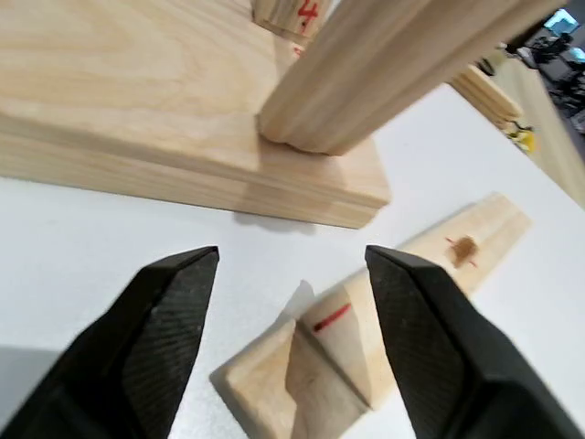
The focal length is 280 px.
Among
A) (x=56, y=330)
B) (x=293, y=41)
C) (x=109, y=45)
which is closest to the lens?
(x=56, y=330)

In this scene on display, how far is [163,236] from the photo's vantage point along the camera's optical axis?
11.6 centimetres

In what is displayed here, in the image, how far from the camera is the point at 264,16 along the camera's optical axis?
6.70 inches

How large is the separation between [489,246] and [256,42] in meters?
0.20

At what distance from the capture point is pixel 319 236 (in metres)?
0.16

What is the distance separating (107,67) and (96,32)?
0.068 feet

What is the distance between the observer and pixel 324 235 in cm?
15.9

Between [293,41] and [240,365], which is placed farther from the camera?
[293,41]

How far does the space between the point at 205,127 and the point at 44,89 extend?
0.170 ft

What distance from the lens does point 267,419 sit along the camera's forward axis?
91mm

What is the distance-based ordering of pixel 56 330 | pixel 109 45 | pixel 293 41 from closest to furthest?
1. pixel 56 330
2. pixel 109 45
3. pixel 293 41

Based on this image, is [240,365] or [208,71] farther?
[208,71]

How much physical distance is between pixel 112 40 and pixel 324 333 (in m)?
0.15

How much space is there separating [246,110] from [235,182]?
0.122 ft

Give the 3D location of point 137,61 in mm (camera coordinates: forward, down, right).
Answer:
(113, -71, -64)

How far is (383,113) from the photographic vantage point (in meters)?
0.12

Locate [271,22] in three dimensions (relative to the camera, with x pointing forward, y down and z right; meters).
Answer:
(0.173, -0.132, -0.013)

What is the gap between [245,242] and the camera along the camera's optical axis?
13.2 centimetres

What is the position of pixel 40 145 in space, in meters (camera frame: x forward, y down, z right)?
(0.092, -0.030, -0.085)

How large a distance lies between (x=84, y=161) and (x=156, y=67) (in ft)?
0.17

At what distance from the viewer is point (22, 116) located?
8.3 centimetres

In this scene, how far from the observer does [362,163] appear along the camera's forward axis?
15.7cm
